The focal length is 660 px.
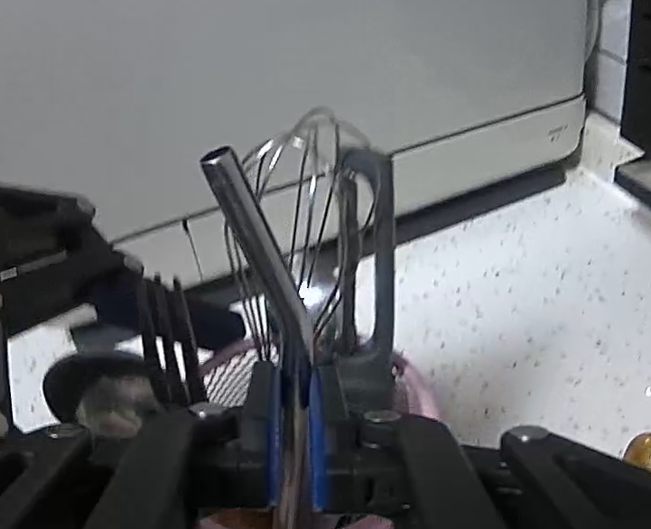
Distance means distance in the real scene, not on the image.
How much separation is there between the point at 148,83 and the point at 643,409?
10.87 inches

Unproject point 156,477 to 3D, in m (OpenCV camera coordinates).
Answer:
(-0.020, 0.026, 0.078)

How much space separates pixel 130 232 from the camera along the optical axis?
33.6 centimetres

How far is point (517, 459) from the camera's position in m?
0.083

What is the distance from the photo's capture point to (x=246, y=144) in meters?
0.333

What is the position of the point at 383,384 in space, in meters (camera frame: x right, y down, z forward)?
(0.017, 0.036, 0.201)

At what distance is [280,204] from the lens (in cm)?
36.1

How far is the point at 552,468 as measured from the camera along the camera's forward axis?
7.9cm

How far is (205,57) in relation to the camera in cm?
29.6

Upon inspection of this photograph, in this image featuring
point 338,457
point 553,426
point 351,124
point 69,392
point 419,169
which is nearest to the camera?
point 338,457

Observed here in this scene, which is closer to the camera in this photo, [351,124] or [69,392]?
[69,392]

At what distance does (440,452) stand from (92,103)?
9.92 inches

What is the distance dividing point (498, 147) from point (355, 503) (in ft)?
1.124

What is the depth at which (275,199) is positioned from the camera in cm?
35.8

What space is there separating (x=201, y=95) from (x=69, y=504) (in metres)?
0.256

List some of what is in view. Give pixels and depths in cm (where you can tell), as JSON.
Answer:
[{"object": "tabletop", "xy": [580, 337], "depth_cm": 33.2}, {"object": "steel-handled utensil", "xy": [255, 246]}, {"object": "pink mesh holder", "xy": [417, 382]}]

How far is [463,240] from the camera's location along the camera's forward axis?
15.87 inches

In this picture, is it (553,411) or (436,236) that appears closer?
(553,411)
